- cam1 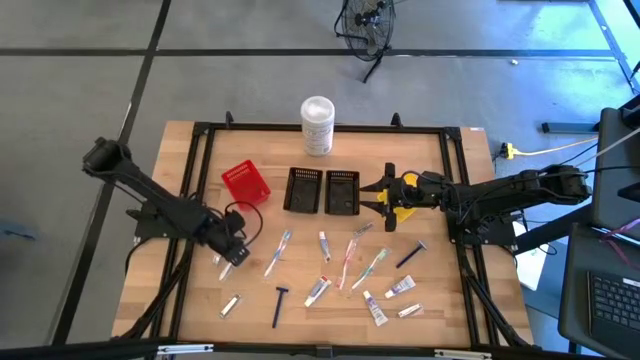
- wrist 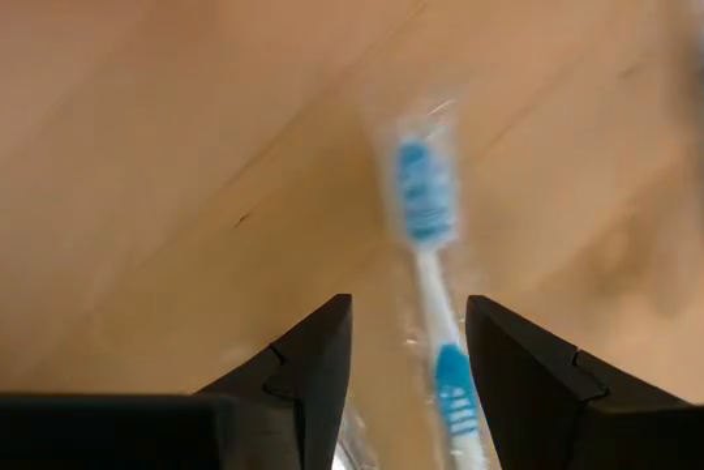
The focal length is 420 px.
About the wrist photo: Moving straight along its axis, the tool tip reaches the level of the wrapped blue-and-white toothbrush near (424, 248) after 3 cm.
